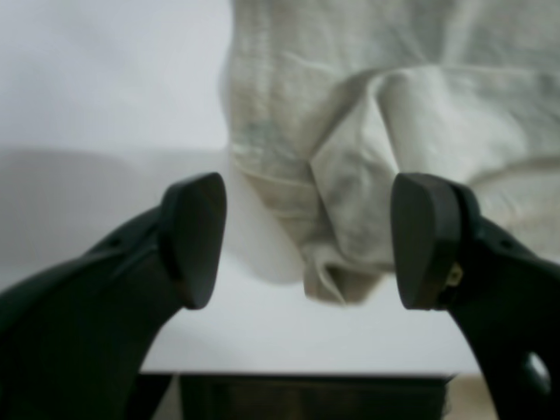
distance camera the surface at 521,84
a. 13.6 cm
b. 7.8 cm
a
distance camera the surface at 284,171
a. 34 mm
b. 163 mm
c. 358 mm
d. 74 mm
b
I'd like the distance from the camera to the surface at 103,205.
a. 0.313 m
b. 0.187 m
b
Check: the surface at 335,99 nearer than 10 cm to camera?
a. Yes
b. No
b
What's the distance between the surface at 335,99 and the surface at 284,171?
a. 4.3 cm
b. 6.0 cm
a
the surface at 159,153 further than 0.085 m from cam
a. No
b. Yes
b
